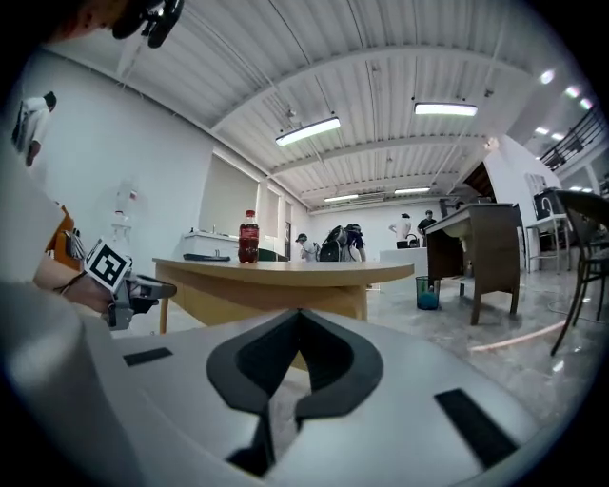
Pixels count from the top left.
> Depth check: is the bin at column 427, row 293 in front of the spot at pixel column 342, row 117 from the camera's point of view? Answer yes or no.
yes
> How far from the camera would you say the spot at pixel column 338, row 130 is (centimeters)?
238 cm
> whats closer to the camera the spot at pixel column 255, row 208 or the spot at pixel column 240, row 160
the spot at pixel column 240, row 160
> Find which of the spot at pixel column 434, row 248 and the spot at pixel column 405, row 238 lies farther from the camera.
the spot at pixel column 405, row 238
> If you stretched a string from the spot at pixel column 392, row 162 straight to the spot at pixel column 405, row 238, how long would it be (centimeters)?
203 cm
